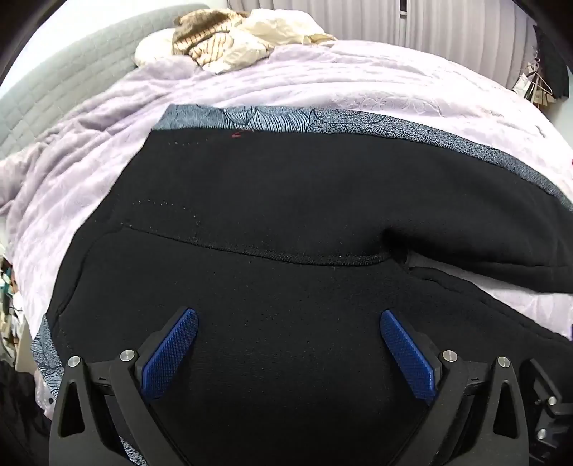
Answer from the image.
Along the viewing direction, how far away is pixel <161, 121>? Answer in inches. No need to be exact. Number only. 10
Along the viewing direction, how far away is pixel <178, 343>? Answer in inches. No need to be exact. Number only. 3
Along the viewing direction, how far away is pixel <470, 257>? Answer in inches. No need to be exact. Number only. 5
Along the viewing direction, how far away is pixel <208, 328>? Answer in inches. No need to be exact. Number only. 4
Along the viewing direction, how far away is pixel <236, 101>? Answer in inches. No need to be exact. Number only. 10
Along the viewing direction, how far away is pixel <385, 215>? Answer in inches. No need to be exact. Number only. 5
